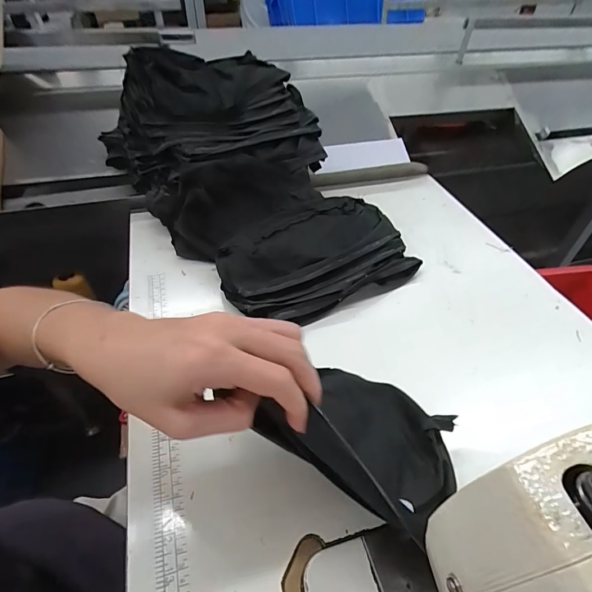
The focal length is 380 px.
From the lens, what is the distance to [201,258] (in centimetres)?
51.5

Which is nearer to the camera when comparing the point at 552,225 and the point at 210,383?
the point at 210,383

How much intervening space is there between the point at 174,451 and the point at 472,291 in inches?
15.77

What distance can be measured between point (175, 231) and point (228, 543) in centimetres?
37.3

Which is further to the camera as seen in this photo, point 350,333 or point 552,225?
point 552,225

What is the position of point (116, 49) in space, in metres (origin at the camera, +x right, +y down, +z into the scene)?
(-0.386, -0.530, 0.808)

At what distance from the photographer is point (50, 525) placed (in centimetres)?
38.2

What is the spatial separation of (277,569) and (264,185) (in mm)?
457

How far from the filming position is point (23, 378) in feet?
2.818

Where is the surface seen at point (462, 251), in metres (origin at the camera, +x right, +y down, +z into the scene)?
(0.239, -0.064, 0.541)

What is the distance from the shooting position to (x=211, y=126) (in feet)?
1.874

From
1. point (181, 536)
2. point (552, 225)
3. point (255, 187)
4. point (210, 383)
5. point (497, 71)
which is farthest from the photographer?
point (552, 225)

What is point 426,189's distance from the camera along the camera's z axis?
68.1cm

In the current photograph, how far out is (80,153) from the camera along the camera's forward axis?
0.853 m

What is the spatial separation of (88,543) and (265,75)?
704 mm

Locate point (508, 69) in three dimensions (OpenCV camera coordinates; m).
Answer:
(0.599, -0.637, 1.055)

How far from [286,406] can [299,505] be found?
0.143 meters

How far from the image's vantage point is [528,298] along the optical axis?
19.09 inches

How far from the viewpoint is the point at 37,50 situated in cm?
86.5

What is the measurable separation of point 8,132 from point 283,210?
29.18 inches

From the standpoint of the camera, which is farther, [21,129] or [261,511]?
[21,129]

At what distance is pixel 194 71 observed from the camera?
0.658 m

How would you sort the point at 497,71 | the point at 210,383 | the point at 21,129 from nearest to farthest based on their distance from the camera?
1. the point at 210,383
2. the point at 21,129
3. the point at 497,71
